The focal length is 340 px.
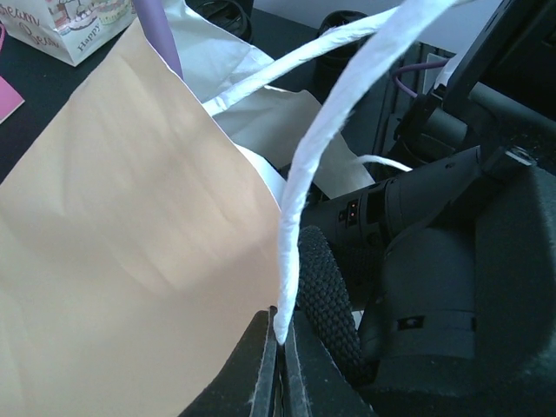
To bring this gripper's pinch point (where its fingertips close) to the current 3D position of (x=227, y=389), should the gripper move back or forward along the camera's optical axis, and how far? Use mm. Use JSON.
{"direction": "back", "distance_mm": 42}

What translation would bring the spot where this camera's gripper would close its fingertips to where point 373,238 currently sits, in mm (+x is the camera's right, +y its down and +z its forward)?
(37, -22, 41)

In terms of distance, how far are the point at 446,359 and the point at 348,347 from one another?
0.028 metres

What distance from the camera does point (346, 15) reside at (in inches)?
18.13

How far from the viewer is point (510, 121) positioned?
96 mm

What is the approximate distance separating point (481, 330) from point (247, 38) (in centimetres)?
44.2

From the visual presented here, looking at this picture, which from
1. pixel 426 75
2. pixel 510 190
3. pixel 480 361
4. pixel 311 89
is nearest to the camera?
pixel 480 361

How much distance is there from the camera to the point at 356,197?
15.1 cm

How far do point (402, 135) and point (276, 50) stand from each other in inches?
11.29

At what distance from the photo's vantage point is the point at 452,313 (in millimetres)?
73

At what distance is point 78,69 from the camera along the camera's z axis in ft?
1.511

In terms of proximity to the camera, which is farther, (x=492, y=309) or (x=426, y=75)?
(x=426, y=75)

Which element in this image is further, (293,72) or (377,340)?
(293,72)

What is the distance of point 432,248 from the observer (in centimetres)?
9.2

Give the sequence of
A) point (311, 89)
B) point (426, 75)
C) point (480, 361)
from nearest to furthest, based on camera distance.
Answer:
point (480, 361)
point (311, 89)
point (426, 75)

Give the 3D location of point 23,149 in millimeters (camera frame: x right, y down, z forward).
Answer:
(-296, -71, 390)

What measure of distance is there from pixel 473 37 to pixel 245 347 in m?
0.696

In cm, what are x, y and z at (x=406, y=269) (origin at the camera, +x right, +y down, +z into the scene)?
(3.5, 1.6, 9.3)

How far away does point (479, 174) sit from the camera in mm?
89

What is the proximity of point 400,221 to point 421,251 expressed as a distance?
0.036 meters

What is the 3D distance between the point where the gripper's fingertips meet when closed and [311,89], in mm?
470

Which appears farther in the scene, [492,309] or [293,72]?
[293,72]

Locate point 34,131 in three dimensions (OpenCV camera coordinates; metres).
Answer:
(-0.294, -0.095, 0.404)

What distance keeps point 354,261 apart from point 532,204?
0.079 m

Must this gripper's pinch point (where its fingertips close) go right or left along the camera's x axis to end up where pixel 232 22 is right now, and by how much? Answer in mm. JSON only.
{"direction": "left", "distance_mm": 59}

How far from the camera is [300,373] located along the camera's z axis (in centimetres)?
5.9

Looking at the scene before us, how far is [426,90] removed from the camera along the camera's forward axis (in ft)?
1.779
